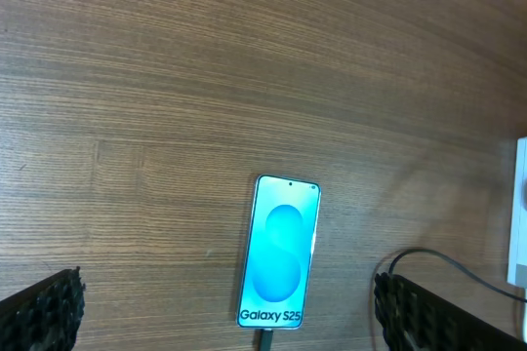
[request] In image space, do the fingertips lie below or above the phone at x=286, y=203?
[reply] In the photo, the fingertips are below the phone at x=286, y=203.
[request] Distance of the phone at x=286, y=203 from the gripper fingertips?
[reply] I estimate 21.9 cm.
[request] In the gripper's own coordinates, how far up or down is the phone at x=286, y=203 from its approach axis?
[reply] It's 8.7 cm down.
